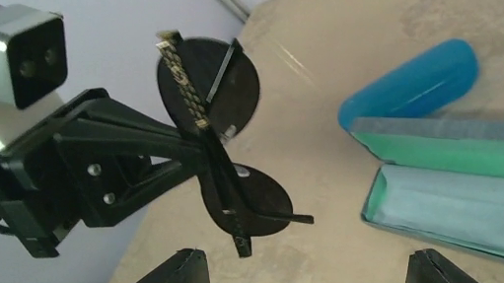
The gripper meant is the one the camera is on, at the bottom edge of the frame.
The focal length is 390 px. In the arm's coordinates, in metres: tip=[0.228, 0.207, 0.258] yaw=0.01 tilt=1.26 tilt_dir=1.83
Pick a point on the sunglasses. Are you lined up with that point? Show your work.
Sunglasses: at (249, 199)
Where the gripper would land if lowered straight down: below the picture
Offset right in the picture ≈ -0.089 m
Offset up in the picture ≈ 0.084 m
Picture right, in the arm's axes = (cos(yaw), sin(yaw)) = (cos(0.01), sin(0.01)) = (1.000, 0.010)
Picture up, in the arm's axes = (-sin(yaw), cos(yaw)) = (-0.010, 1.000)
Move = offset right · picture right + offset up · picture up = -0.089 · (1.000, 0.010) + 0.084 · (-0.010, 1.000) = (-0.090, 0.083) m
New position = tip + move = (0.228, 0.207) + (-0.090, 0.083) = (0.138, 0.290) m
Distance to move = √((-0.090)² + 0.083²) = 0.122 m
Lined up (within 0.02 m)? 0.122 ≥ 0.02, so no
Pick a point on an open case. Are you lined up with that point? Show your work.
Open case: at (454, 199)
Where the gripper would land if lowered straight down: below the picture
Offset right in the picture ≈ -0.022 m
Offset up in the picture ≈ 0.148 m
Picture right, in the arm's axes = (cos(yaw), sin(yaw)) = (cos(0.01), sin(0.01)) = (1.000, 0.010)
Picture up, in the arm's axes = (-sin(yaw), cos(yaw)) = (-0.010, 1.000)
Move = offset right · picture right + offset up · picture up = -0.022 · (1.000, 0.010) + 0.148 · (-0.010, 1.000) = (-0.023, 0.148) m
New position = tip + move = (0.228, 0.207) + (-0.023, 0.148) = (0.205, 0.355) m
Distance to move = √((-0.023)² + 0.148²) = 0.150 m
Lined up (within 0.02 m)? 0.150 ≥ 0.02, so no
